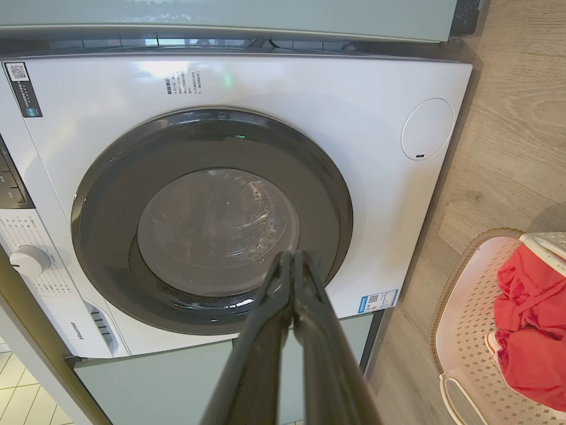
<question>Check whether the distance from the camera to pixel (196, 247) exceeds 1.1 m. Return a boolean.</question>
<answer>False</answer>
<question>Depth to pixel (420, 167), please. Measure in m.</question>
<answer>0.582 m.</answer>
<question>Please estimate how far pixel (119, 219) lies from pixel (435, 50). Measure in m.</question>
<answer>0.629 m.</answer>
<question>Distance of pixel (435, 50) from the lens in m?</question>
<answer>0.506 m.</answer>
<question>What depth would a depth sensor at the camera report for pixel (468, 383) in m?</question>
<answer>0.449 m.</answer>
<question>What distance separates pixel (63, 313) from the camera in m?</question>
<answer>0.592 m.</answer>
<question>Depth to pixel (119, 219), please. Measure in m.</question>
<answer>0.494 m.</answer>
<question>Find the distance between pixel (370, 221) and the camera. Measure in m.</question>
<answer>0.622 m.</answer>
